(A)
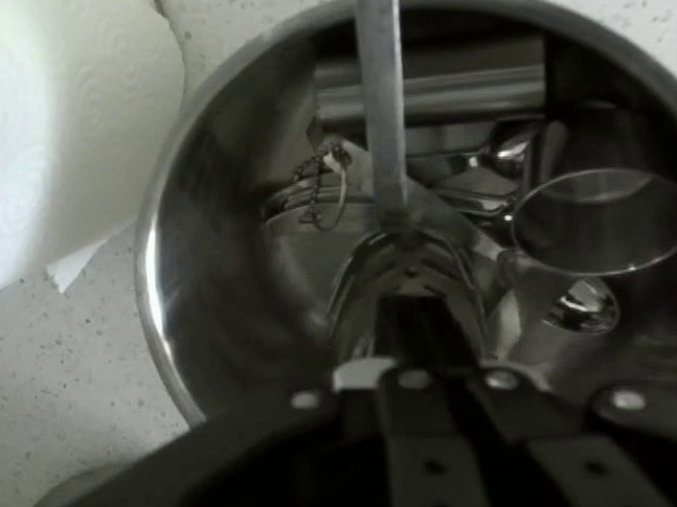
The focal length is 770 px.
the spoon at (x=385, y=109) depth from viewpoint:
19.7 cm
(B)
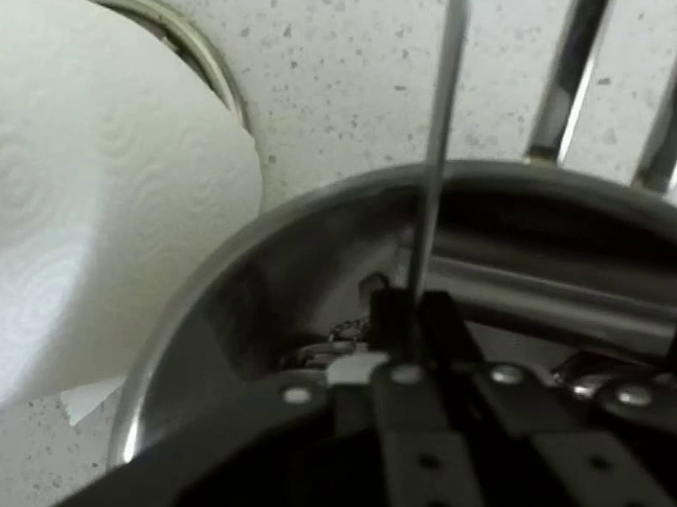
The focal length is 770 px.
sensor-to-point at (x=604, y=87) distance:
24.5 cm
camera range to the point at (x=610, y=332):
16.6 cm
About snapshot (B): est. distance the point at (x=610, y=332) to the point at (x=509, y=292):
2.2 cm
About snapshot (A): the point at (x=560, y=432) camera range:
11.1 cm
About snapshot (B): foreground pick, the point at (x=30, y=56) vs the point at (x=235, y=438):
the point at (x=235, y=438)
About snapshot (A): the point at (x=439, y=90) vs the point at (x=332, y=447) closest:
the point at (x=332, y=447)
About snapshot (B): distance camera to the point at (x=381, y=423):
11.1 cm
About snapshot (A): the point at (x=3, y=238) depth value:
22.9 cm
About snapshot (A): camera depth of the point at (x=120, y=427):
38.5 cm
